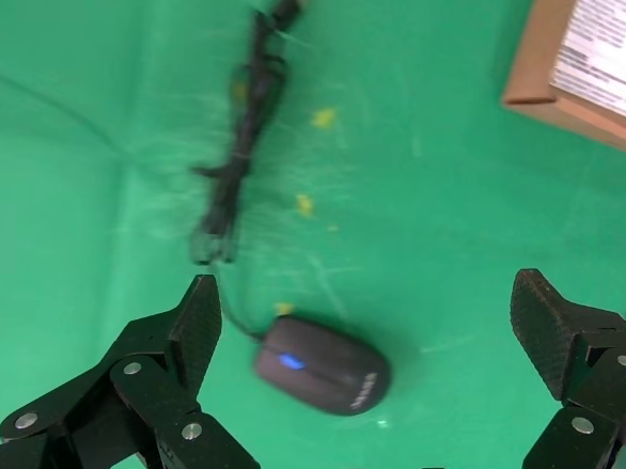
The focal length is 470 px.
The estimated width of the black mouse is 0.06 metres.
The physical length of the black mouse comes to roughly 0.10 metres.
Looking through the camera, the black mouse is about 0.33 metres away.
